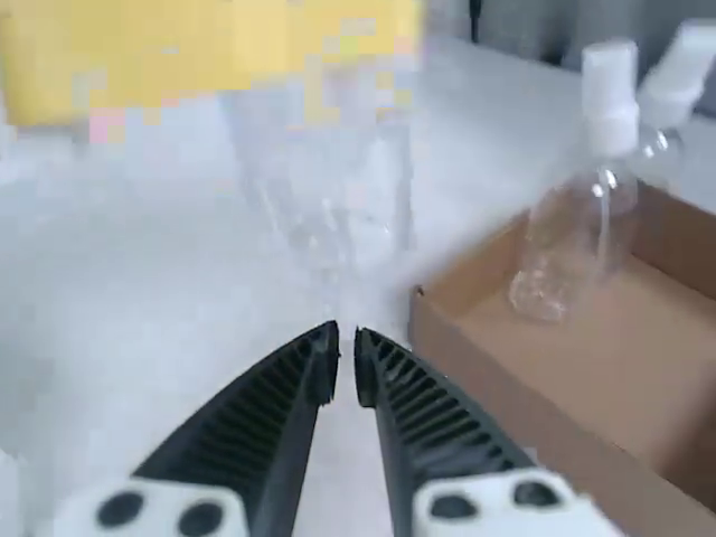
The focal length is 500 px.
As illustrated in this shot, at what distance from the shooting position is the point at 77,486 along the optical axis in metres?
0.23

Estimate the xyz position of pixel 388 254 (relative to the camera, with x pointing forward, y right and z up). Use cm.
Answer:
(33.3, 1.3, 0.9)

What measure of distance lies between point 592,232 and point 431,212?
13.8 centimetres

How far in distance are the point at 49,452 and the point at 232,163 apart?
23.8 cm

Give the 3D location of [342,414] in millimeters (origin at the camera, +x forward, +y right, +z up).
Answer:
(257, -13, -74)

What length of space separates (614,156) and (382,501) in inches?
7.07

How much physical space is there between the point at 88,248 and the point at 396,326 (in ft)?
0.69

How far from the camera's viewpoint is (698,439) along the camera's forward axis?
24.6 centimetres

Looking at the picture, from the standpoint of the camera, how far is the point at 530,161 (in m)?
0.40

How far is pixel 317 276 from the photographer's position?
320mm

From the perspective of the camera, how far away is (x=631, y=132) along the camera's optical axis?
199 mm

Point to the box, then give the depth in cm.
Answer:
(582, 370), 27.2 cm

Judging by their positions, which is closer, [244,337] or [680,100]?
[680,100]

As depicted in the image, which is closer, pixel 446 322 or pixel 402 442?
pixel 402 442

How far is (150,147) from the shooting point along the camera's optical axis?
0.42m

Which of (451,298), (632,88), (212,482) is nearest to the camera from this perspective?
(212,482)

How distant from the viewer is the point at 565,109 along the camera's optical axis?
45.9cm

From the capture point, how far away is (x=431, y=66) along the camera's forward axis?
51.5 cm
